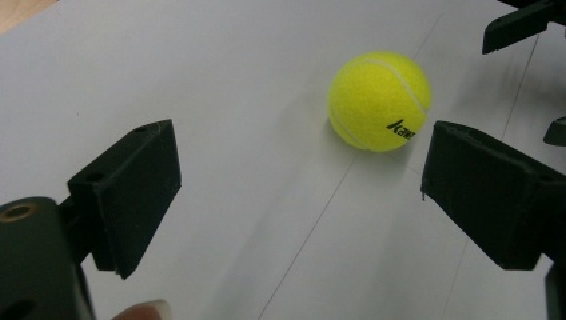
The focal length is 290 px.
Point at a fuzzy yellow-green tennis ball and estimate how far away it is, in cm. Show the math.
Position in the image: (379, 95)
Edges: (329, 102), (430, 102)
Apparent size = 430 - 329 = 101 px
Physical size ≈ 6.1 cm
Distance from the camera = focal length · physical size / apparent size = 290 · 6.1 / 101 = 17.5 cm
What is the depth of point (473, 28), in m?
0.291
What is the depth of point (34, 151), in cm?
19.4
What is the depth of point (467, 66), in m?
0.268
